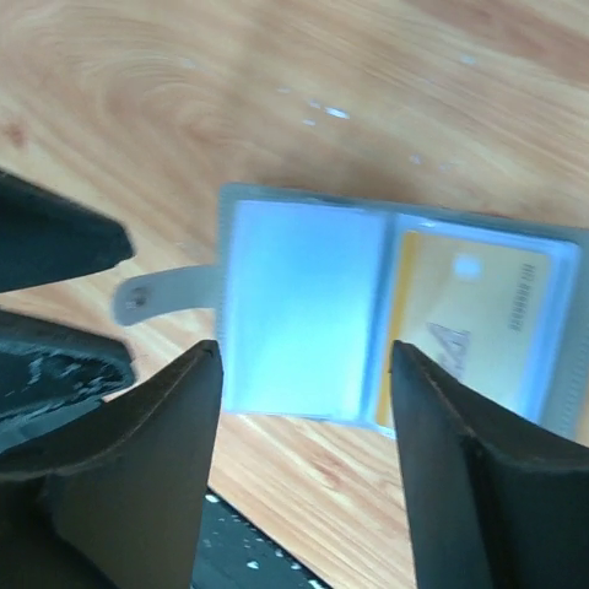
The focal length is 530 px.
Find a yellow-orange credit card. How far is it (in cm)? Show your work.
Pixel: (468, 300)
Edge pixels: (392, 304), (532, 332)
Size in the image = √((532 − 392)² + (332 − 304)²) = 143 px
True size ≈ 5.3 cm
Distance from the camera = focal length × true size ÷ size in the image = 530 × 5.3 ÷ 143 = 19.6 cm
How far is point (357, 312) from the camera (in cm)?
21.9
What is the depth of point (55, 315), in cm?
32.1
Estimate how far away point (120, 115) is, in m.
0.266
